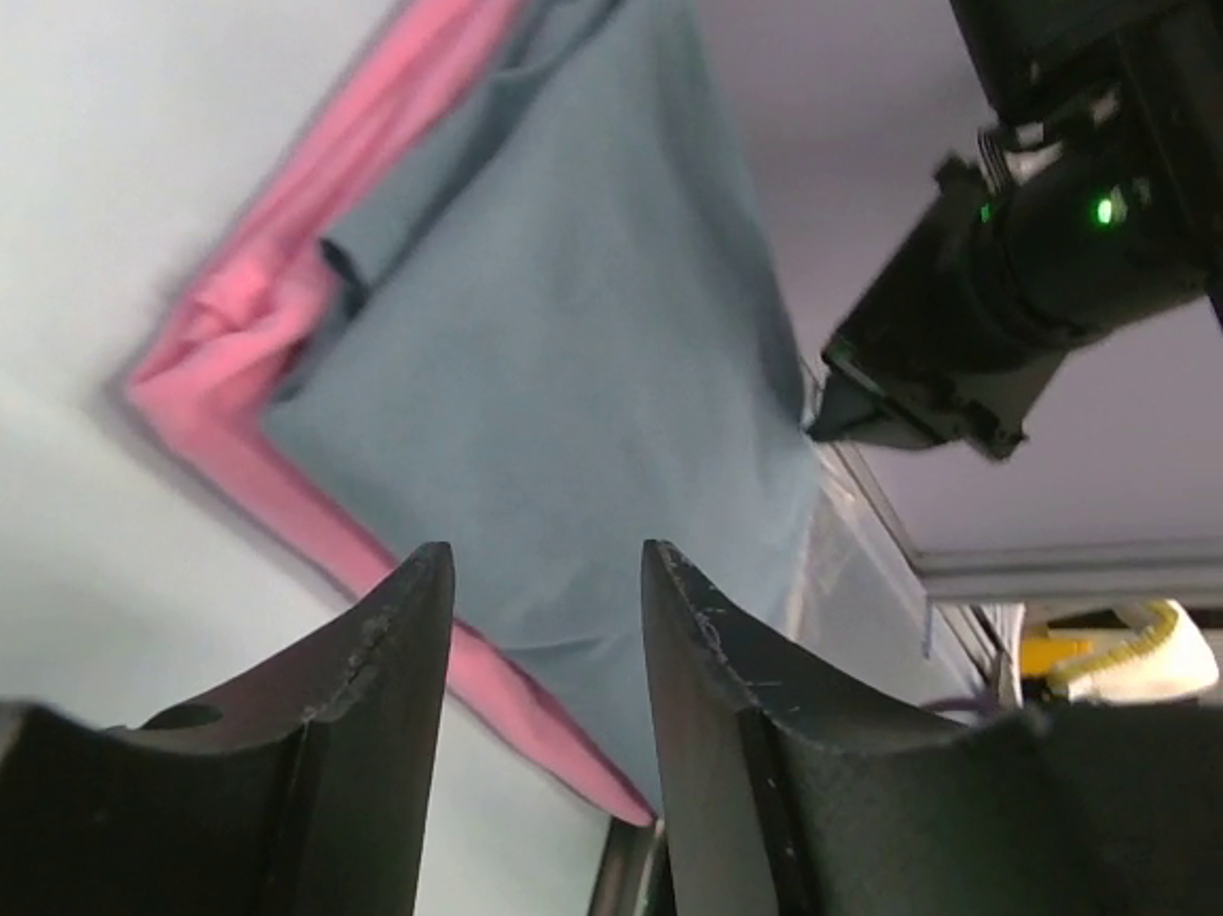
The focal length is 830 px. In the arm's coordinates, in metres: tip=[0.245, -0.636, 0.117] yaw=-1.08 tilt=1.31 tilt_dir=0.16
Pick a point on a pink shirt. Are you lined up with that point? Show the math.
Pink shirt: at (252, 307)
Where the gripper would land, going straight down: (253, 601)
Error right in the picture ≈ -0.020 m
Error up in the picture ≈ 0.066 m
Picture right, in the arm's axes = (cos(yaw), sin(yaw)) = (cos(-1.08), sin(-1.08)) = (0.471, -0.882)
Picture up, in the arm's axes = (-sin(yaw), cos(yaw)) = (0.882, 0.471)
Move = error right × picture right + error up × picture up = -0.020 × (0.471, -0.882) + 0.066 × (0.882, 0.471) = (0.049, 0.049) m
New position = tip + move = (0.245, -0.636) + (0.049, 0.049) = (0.294, -0.587) m
Distance to move = √(0.049² + 0.049²) = 0.069 m
Lined up (within 0.02 m)? 0.069 ≥ 0.02, so no
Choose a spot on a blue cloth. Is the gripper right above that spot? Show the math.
Blue cloth: at (557, 383)
Where the gripper would land, going straight down: (253, 601)
Error right in the picture ≈ 0.057 m
Error up in the picture ≈ 0.062 m
Picture right, in the arm's axes = (cos(yaw), sin(yaw)) = (cos(-1.08), sin(-1.08)) = (0.471, -0.882)
Picture up, in the arm's axes = (-sin(yaw), cos(yaw)) = (0.882, 0.471)
Move = error right × picture right + error up × picture up = 0.057 × (0.471, -0.882) + 0.062 × (0.882, 0.471) = (0.082, -0.021) m
New position = tip + move = (0.245, -0.636) + (0.082, -0.021) = (0.327, -0.657) m
Distance to move = √(0.082² + (-0.021)²) = 0.085 m
Lined up (within 0.02 m)? 0.085 ≥ 0.02, so no
